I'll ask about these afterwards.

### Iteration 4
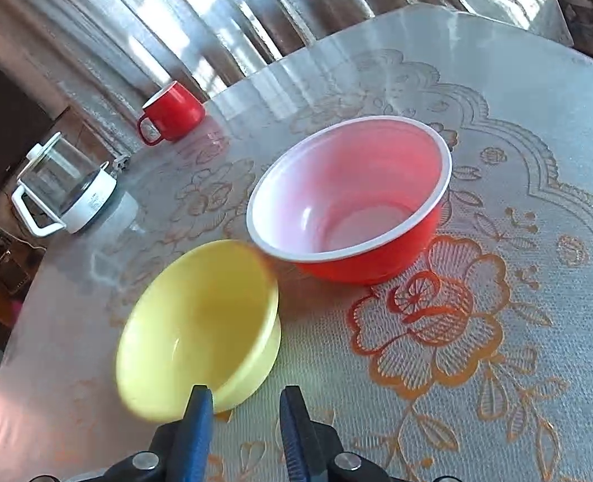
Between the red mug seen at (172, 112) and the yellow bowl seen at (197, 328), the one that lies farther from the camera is the red mug.
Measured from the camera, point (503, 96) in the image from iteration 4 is 25 cm away.

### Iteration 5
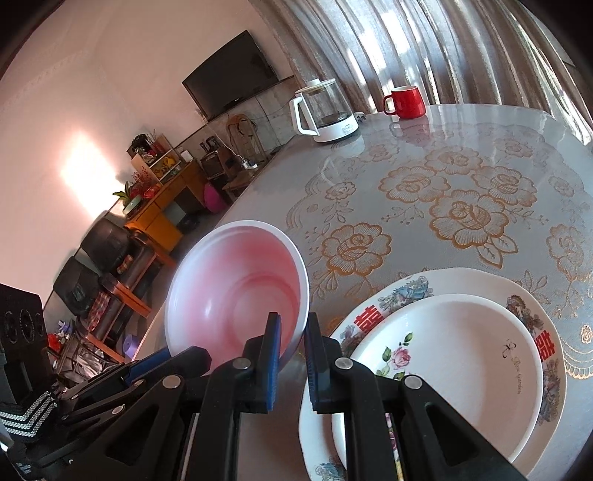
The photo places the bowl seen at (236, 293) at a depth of 18 cm.
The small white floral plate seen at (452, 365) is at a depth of 13 cm.
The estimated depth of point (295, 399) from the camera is 18 cm.
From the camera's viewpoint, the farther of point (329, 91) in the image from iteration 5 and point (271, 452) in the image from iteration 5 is point (329, 91) in the image from iteration 5.

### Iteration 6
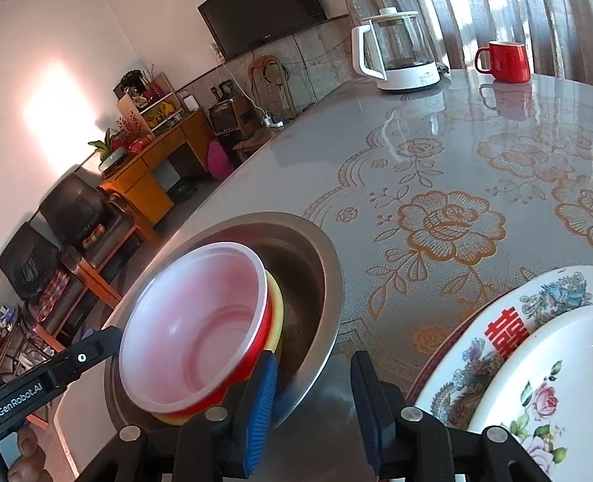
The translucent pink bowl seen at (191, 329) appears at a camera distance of 20 cm.
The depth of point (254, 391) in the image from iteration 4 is 18 cm.
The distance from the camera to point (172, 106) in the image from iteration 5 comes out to 203 cm.
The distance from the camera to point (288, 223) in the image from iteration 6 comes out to 19 cm.
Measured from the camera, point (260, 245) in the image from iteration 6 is 20 cm away.
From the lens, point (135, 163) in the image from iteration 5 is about 229 cm away.
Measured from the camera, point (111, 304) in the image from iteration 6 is 204 cm away.
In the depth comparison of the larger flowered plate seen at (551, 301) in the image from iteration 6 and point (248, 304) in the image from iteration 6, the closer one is the larger flowered plate seen at (551, 301) in the image from iteration 6.
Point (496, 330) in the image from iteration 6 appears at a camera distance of 10 cm.
